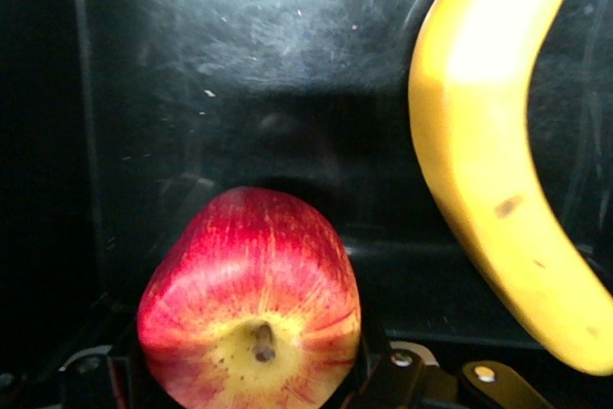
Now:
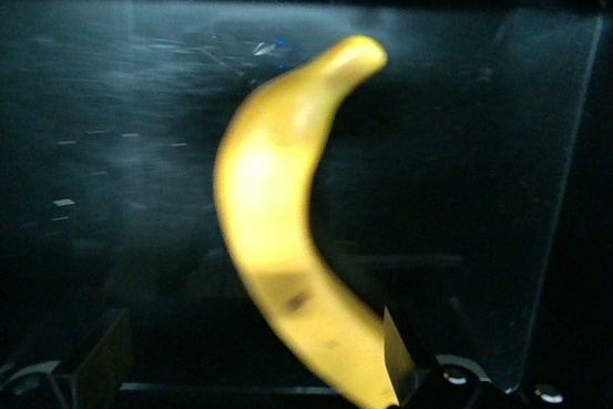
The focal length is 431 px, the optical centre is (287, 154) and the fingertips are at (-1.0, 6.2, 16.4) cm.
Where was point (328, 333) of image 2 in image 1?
[536, 252]
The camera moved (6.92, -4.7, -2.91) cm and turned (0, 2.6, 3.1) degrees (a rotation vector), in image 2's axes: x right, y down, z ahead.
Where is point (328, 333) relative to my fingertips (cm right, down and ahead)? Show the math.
In image 1: (536, 252)
Lens distortion: small
Corrected for the turn = (536, 252) rotated by (0, -2.6, -3.1) degrees = (515, 237)
Parallax in x = 515 - 328 = 187 px
Pixels from centre = 515 - 287 = 228 px
Depth = (focal length * move right - pixels from centre * move ahead) / parallax = (431 * 6.92 - 228 * (-2.91)) / 187 = (2982.52 - (-663.48)) / 187 = 3646 / 187 = 19.5 cm
Right of the camera = (x - centre x) * depth / focal length = (328 - 287) * 19.5 / 431 = 1.9 cm
Down from the camera = (y - centre y) * depth / focal length = (333 - 154) * 19.5 / 431 = 8.1 cm
Offset = (right, down, depth) - fingertips = (1.9, 8.1, 19.5) - (-1.0, 6.2, 16.4) = (2.9, 1.9, 3.1) cm
Between the fingers? no
